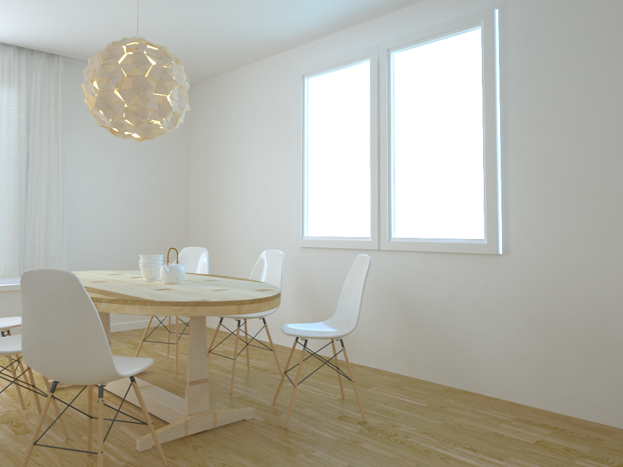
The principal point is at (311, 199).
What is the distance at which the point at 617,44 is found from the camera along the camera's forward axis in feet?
9.65

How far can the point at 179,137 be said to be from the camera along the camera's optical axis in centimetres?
609

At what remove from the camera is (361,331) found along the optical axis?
4.19 metres

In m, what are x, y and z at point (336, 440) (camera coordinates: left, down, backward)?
(-0.13, 1.20, -2.68)

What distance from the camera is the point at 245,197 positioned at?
5.37 meters

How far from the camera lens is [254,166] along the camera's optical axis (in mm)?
5288

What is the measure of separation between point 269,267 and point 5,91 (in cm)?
296

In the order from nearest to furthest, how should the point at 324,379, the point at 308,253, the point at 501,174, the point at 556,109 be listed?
the point at 556,109
the point at 501,174
the point at 324,379
the point at 308,253

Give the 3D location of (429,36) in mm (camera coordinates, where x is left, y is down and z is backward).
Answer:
(-829, -1151, -3790)

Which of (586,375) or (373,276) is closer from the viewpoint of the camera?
(586,375)

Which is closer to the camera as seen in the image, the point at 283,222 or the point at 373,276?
the point at 373,276

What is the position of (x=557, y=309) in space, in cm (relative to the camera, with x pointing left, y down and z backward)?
(-142, 64, -312)

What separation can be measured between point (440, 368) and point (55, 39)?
164 inches

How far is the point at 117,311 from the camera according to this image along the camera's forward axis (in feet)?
8.13

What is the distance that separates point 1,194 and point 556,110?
14.7 ft

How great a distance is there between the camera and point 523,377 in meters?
3.25

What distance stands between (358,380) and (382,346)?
1.27ft

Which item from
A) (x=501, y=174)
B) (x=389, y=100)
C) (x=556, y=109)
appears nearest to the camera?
(x=556, y=109)

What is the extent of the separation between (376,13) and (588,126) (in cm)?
183

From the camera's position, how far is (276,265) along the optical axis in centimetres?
391

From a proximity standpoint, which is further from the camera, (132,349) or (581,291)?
(132,349)

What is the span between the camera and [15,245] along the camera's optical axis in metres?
4.78

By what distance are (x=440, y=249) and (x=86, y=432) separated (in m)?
2.38
